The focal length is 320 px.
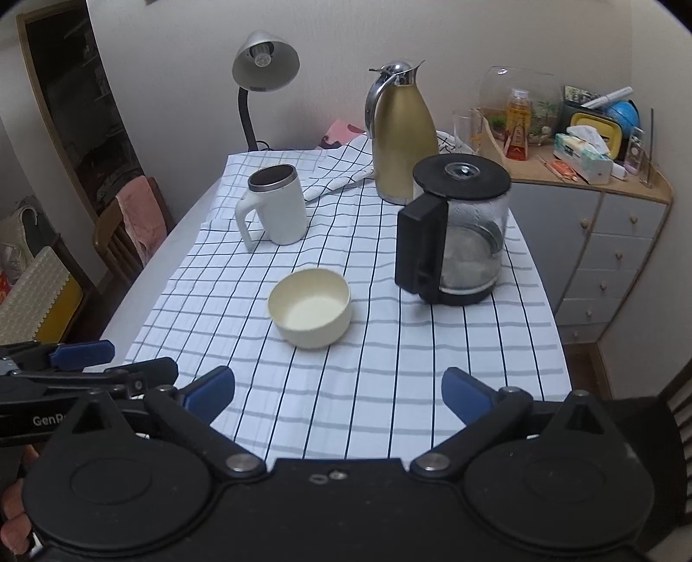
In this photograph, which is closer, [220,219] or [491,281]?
[491,281]

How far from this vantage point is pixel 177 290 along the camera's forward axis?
1.823ft

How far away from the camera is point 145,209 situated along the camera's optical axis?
102.9 cm

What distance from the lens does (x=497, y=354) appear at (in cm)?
37.4

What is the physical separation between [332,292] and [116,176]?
3.53 metres

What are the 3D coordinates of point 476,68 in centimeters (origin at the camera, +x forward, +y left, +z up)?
(69.6, -39.2, 65.2)

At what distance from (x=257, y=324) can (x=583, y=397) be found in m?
0.45

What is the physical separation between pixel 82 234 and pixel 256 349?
2.05 metres

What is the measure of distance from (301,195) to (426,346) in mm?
337

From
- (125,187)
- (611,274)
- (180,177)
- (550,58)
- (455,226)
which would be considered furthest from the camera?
(180,177)

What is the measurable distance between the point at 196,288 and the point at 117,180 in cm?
329.0

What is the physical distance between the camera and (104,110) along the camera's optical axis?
2242 mm

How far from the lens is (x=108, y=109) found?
219.1cm

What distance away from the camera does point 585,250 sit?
2.329ft

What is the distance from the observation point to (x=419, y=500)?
0.152 feet

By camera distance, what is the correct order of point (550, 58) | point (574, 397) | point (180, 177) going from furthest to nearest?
point (180, 177)
point (550, 58)
point (574, 397)

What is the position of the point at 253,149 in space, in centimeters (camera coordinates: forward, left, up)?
(81.1, 24.3, 40.5)

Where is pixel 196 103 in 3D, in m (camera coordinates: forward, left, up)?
(0.872, 0.489, 0.646)

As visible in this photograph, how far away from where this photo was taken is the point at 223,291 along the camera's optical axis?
1.748ft

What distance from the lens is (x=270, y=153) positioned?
775 mm

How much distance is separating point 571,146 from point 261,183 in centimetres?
73.7

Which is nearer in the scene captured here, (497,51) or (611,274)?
(497,51)
